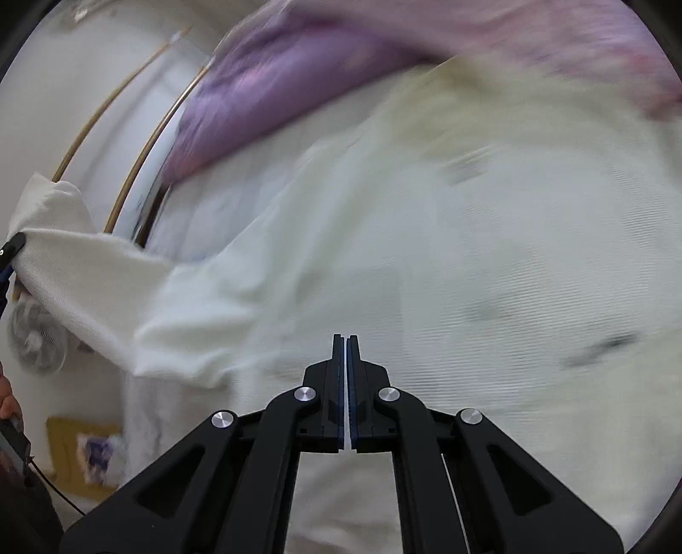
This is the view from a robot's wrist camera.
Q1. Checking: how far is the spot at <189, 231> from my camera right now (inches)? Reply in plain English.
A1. Roughly 19.3 in.

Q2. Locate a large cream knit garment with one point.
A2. <490, 264>

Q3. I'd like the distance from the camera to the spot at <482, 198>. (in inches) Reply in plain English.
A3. Somewhere near 8.2 in.

